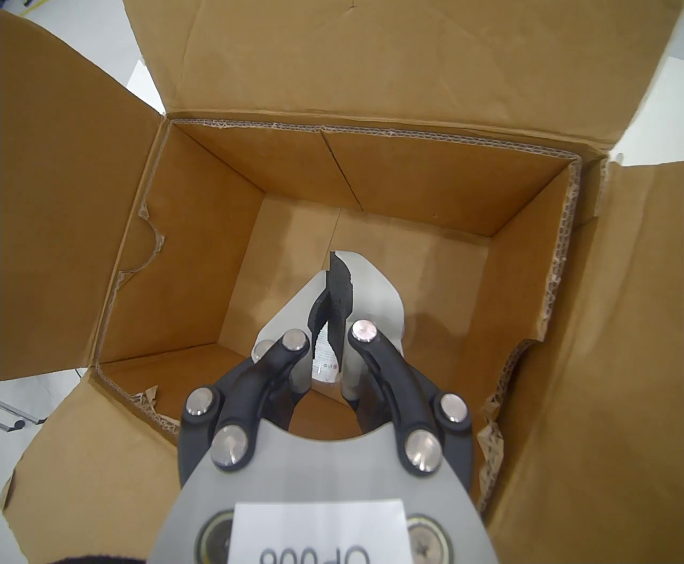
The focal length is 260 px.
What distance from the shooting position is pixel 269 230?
344 millimetres

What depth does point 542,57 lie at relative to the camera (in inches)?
3.63

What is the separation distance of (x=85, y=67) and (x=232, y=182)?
0.151 metres

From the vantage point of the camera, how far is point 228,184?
285mm

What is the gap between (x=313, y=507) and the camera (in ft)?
0.156

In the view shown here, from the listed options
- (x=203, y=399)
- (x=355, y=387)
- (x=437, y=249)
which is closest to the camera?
(x=203, y=399)

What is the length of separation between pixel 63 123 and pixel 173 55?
0.084m

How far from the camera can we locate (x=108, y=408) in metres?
0.190

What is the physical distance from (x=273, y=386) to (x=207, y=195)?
24.9 centimetres

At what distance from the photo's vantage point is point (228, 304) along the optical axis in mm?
348

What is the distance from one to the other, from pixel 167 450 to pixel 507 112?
283 millimetres

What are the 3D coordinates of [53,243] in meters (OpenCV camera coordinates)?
(-0.195, -0.020, 0.167)

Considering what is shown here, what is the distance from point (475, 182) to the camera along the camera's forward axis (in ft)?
0.542

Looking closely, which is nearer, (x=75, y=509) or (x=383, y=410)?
(x=383, y=410)

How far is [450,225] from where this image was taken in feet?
0.856

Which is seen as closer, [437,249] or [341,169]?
[341,169]

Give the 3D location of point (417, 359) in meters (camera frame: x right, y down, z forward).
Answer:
(0.089, 0.093, 0.270)

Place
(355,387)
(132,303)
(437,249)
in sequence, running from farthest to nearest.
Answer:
(437,249) > (132,303) > (355,387)

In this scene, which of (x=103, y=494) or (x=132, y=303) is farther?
(x=132, y=303)

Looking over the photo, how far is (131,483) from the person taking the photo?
0.156 meters

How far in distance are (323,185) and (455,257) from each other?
0.515 feet

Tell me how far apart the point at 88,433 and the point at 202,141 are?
253 mm

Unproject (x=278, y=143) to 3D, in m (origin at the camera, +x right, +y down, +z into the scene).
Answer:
(-0.042, -0.097, 0.193)
